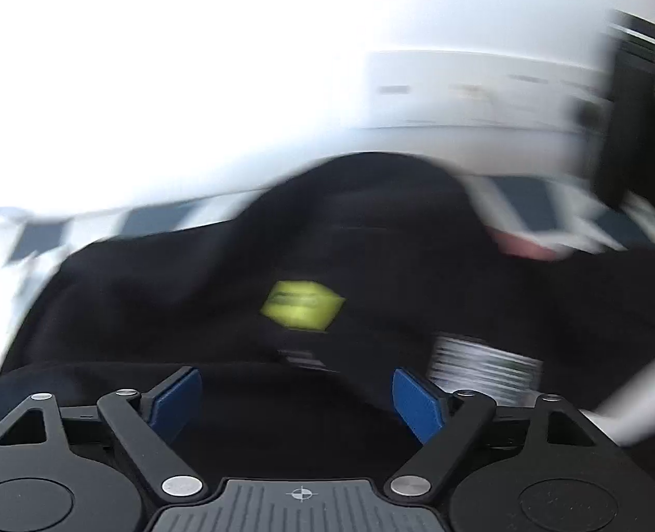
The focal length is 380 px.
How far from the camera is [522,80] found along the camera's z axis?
383 mm

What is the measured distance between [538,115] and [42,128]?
0.651 m

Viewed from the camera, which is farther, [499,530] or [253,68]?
[253,68]

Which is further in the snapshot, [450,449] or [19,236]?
[19,236]

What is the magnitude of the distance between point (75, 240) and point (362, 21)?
383mm

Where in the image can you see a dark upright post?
(632, 116)

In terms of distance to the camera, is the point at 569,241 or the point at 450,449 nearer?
the point at 450,449

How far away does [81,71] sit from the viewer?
0.352 meters

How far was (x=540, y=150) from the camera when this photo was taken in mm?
438

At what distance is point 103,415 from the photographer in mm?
71

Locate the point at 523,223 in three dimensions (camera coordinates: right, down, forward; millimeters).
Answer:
(187, -42, 333)

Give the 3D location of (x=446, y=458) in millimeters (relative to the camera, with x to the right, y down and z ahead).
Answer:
(23, 35, 63)

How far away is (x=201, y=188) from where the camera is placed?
0.465 meters

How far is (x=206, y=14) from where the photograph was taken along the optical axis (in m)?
0.331

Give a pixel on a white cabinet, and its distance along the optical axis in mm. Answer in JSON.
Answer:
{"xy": [471, 90], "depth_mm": 396}

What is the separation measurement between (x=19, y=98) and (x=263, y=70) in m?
0.340

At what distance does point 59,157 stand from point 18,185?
0.104 m

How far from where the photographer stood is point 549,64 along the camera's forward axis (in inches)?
14.31

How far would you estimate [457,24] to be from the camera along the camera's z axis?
0.343 metres

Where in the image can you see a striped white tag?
[482, 368]
